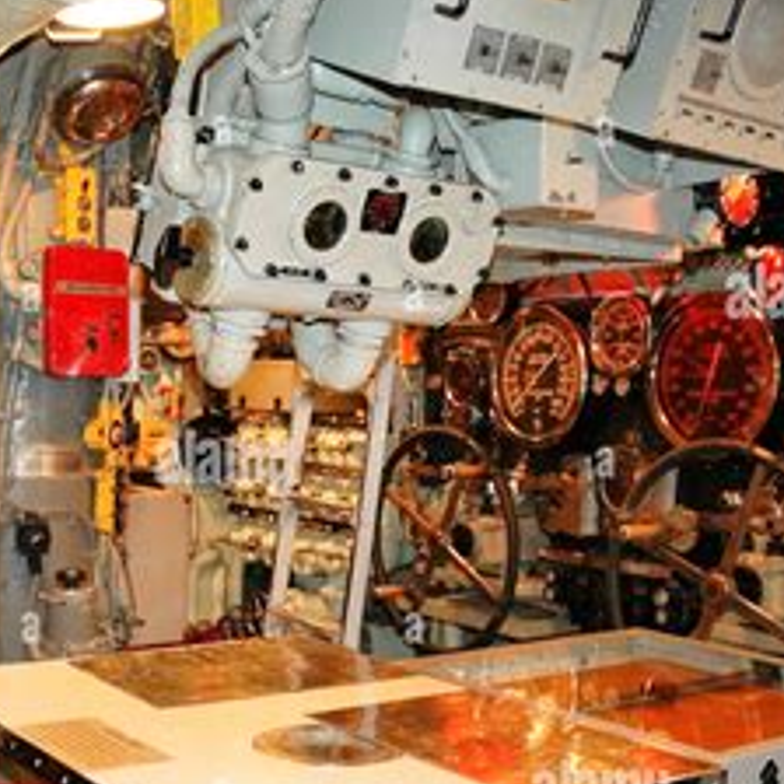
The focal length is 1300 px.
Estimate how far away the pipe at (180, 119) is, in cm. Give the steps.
Edge pixels: (216, 27), (182, 199)
Physical size ≈ 32.5 cm
Size in the image = √((216 − 182)² + (199 − 27)²) = 175 px
Distance from the camera = focal length × physical size ÷ size in the image = 1300 × 32.5 ÷ 175 = 241.4 cm
